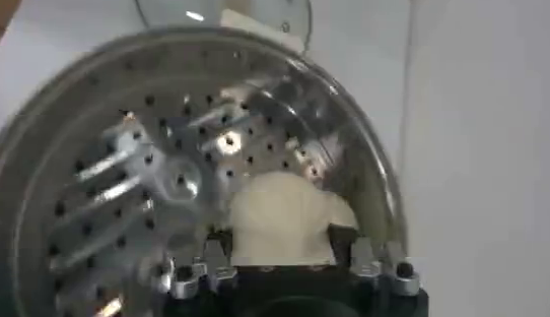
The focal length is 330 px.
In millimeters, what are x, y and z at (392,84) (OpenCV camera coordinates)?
(218, -137, 619)

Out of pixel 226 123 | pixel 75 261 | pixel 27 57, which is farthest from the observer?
pixel 27 57

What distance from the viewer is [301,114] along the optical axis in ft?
1.080

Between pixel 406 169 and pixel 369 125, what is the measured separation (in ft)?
1.080

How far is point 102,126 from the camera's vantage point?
26.5 cm

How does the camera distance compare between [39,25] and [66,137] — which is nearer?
[66,137]

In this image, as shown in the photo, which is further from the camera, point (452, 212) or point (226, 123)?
point (452, 212)

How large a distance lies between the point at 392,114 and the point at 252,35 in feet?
1.361

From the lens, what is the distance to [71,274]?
0.232 m

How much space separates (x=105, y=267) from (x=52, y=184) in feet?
0.240

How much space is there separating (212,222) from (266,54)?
0.146 meters

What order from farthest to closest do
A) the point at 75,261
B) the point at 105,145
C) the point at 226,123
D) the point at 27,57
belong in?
the point at 27,57 > the point at 226,123 > the point at 105,145 > the point at 75,261

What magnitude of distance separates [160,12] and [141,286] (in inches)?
15.19

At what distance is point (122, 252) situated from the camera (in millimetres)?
249

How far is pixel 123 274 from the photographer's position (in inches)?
9.68

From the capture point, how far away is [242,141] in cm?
31.3

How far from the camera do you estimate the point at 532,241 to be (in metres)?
0.368

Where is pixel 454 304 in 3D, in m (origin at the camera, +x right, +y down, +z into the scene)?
(0.231, 0.188, 0.430)

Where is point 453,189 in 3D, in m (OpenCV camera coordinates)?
(0.256, 0.045, 0.480)

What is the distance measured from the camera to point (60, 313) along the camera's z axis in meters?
0.224

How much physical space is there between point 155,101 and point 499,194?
417mm

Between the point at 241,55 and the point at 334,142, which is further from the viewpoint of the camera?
the point at 334,142

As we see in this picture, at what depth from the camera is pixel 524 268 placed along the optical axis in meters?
0.368
